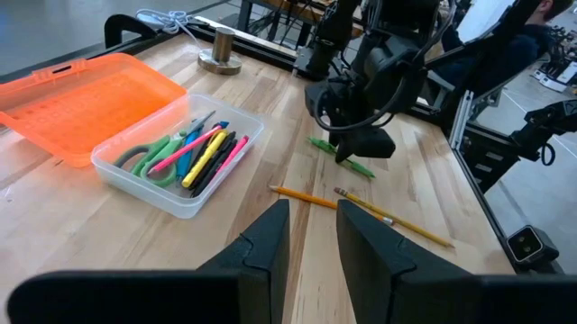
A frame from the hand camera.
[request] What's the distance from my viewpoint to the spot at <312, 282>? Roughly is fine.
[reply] 309 mm
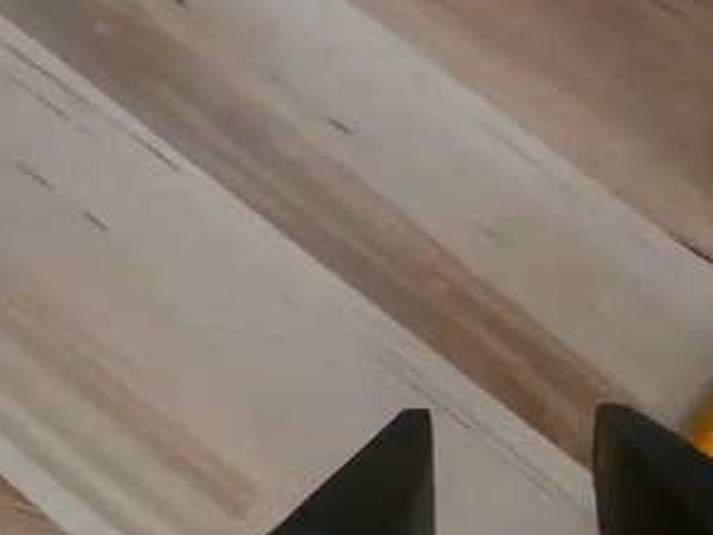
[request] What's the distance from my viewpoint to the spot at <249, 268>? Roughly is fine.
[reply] 162 mm
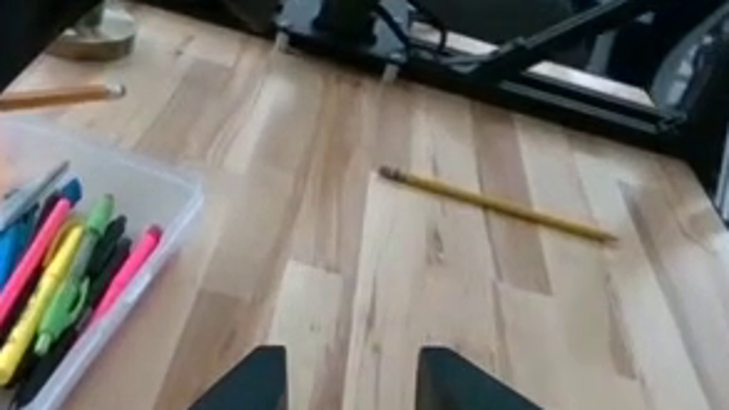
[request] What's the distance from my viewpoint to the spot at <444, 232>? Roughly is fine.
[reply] 572 mm
